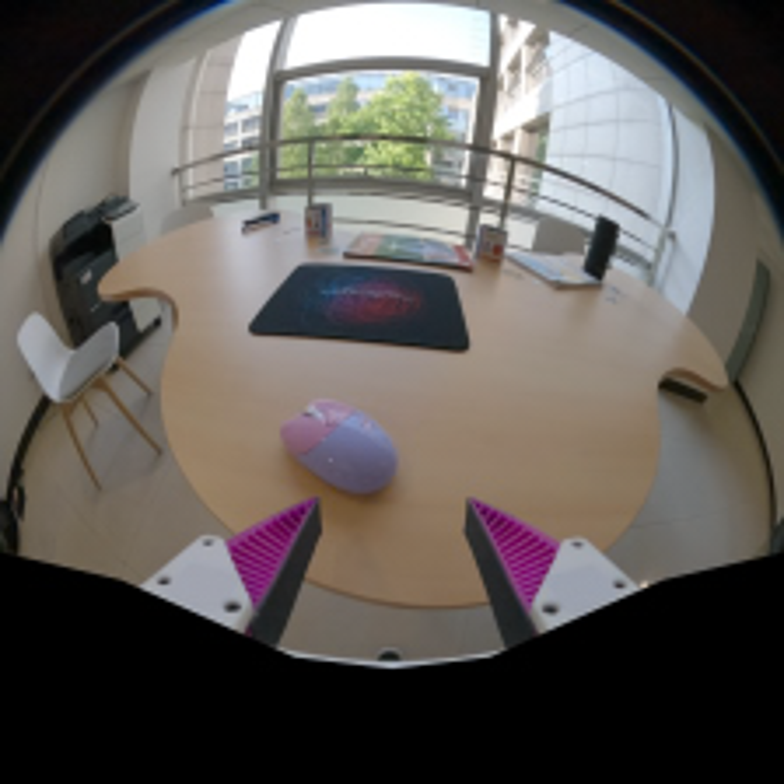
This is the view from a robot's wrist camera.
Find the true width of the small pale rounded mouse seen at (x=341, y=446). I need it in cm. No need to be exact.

Roughly 6 centimetres.

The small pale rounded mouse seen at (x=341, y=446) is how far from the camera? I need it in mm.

Roughly 217 millimetres.

